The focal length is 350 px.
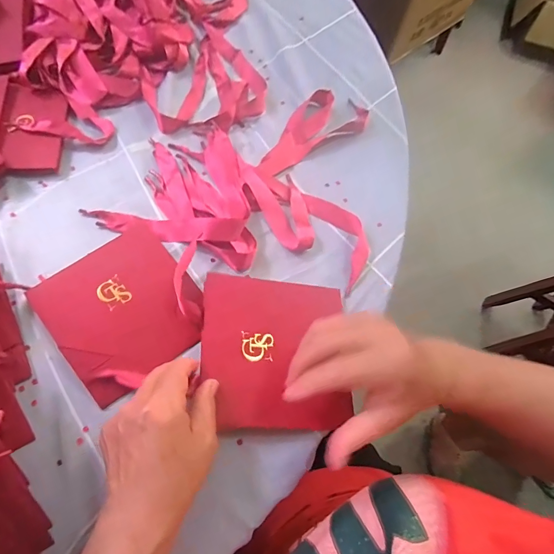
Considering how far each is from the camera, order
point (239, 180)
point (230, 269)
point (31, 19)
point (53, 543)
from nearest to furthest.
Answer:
point (53, 543)
point (230, 269)
point (239, 180)
point (31, 19)

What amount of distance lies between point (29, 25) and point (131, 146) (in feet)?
0.703

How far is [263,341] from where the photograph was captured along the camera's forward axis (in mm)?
319

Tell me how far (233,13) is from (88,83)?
259 mm

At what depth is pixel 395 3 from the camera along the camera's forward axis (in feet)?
3.612

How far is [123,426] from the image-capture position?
0.211m

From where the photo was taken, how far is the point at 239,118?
0.480m

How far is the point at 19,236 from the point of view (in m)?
0.356

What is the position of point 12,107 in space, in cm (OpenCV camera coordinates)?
(-32.7, -20.7, 42.2)

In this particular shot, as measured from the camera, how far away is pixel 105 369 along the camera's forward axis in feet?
0.935

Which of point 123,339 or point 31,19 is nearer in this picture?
point 123,339

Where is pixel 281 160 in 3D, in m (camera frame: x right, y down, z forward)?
(0.001, -0.137, 0.455)

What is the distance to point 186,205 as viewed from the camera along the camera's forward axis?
394 mm

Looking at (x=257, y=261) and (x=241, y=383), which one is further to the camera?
(x=257, y=261)

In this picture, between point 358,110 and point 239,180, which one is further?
point 358,110

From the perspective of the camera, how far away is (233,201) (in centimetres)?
40.5

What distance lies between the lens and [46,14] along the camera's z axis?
1.530ft

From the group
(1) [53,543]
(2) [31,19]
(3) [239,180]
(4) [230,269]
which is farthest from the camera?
(2) [31,19]

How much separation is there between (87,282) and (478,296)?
1.525 m

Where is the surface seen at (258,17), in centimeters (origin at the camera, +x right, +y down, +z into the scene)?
(-3.6, -39.2, 60.2)

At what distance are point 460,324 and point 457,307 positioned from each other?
0.251ft

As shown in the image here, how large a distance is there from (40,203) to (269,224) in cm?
26.0

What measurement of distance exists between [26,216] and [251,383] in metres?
0.312
